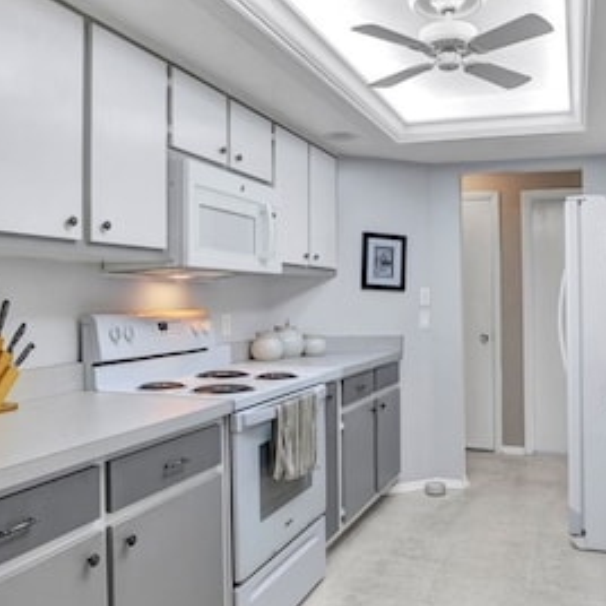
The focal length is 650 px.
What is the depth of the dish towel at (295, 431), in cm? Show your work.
Endpoints: (298, 395), (291, 481)
Real span ≈ 32.9 cm
Span in pixels = √((298 - 291)² + (481 - 395)²) = 86 px
Distance = focal length · real span / span in pixels = 650 · 32.9 / 86 = 248.7 cm
